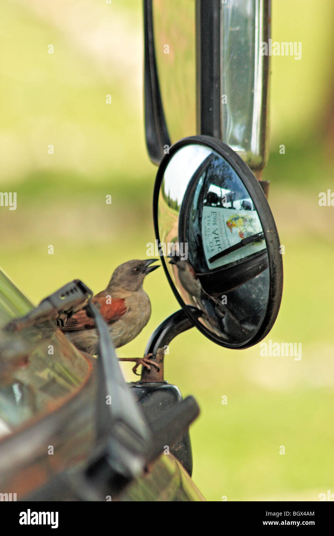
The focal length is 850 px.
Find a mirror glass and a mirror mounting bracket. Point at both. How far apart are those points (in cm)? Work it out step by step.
Mirror glass: at (214, 241), depth ≈ 67.2 cm
Mirror mounting bracket: at (164, 341), depth ≈ 67.3 cm
Difference across the image ≈ 8.8 cm
Depth difference = 67.3 - 67.2 = 0.1 cm
Total distance = √(difference across the image² + depth difference²) = √(8.8² + 0.1²) = 8.8 cm
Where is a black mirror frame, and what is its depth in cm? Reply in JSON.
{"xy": [265, 225], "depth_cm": 59.6}
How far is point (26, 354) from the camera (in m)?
0.454
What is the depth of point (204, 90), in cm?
63.3
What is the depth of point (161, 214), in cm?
70.9
